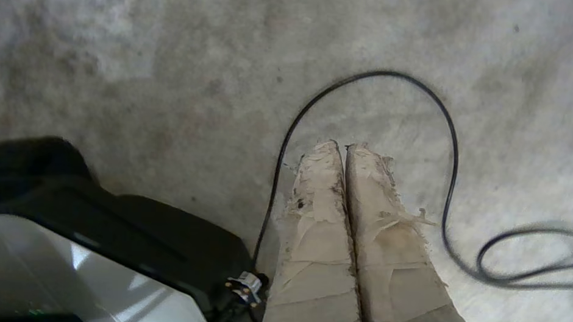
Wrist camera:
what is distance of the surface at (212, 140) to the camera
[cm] 53.5
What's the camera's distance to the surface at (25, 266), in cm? 31.0
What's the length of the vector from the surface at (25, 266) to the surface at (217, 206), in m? 0.279
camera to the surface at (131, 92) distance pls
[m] 0.517
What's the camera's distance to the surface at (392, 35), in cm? 48.1
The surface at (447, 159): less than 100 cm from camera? Yes
